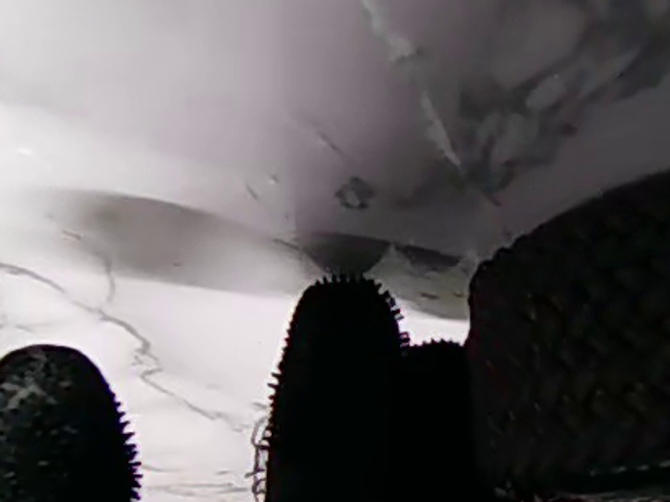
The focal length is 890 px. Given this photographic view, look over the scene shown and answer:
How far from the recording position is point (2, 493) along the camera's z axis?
113 millimetres

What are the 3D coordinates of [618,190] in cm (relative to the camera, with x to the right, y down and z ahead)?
(3.7, -0.8, 11.2)

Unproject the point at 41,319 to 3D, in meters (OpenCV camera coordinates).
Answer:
(-0.048, 0.012, 0.164)

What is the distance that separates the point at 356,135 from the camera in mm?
105

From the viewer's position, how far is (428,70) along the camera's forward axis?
93 mm

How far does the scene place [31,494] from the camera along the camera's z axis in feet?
0.367

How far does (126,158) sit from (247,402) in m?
0.106

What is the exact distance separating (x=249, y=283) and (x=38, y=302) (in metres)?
0.035

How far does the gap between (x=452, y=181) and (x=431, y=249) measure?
20 millimetres

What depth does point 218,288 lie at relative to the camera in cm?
14.7

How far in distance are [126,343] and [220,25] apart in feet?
0.317

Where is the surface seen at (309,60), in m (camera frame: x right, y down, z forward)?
(-0.002, -0.019, 0.093)

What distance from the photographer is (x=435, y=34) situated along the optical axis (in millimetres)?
87

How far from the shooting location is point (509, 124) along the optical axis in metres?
0.100

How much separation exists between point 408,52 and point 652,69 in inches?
0.98

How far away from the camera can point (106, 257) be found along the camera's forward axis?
13.8 cm

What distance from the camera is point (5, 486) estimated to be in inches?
4.45
